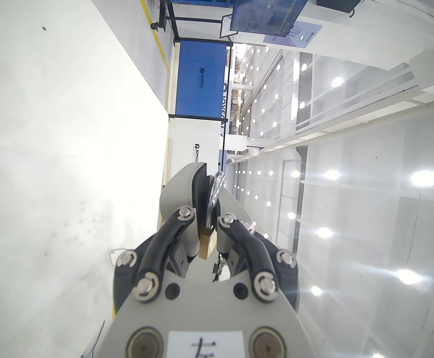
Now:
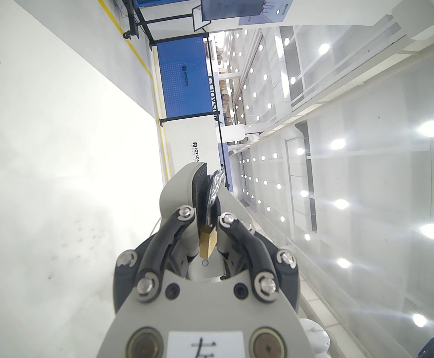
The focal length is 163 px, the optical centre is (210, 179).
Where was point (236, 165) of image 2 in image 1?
[232, 174]
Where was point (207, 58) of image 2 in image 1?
[226, 66]
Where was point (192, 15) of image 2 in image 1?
[221, 22]
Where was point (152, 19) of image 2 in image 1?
[181, 16]
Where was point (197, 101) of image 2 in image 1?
[208, 104]
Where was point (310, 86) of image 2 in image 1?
[317, 115]
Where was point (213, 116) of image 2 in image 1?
[220, 123]
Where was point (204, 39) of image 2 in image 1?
[228, 47]
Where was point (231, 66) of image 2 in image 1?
[246, 78]
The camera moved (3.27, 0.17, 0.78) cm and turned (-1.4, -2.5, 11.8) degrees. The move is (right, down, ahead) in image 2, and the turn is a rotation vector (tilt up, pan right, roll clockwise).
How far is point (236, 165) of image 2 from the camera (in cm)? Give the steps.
Match in image 1: (232, 174)
Lens distortion: small
Without the rotation = (232, 174) rotated by (1.4, 2.5, -11.8) degrees = (237, 165)
Parallax in x = 237 - 236 = 1 px, too small to triangulate
Depth ≈ 693.3 cm
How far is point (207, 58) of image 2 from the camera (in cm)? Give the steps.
Match in image 1: (226, 66)
Lens distortion: small
Without the rotation = (226, 66) rotated by (1.4, 2.5, -11.8) degrees = (209, 58)
Parallax in x = 209 - 207 = 2 px, too small to triangulate
Depth ≈ 311.6 cm
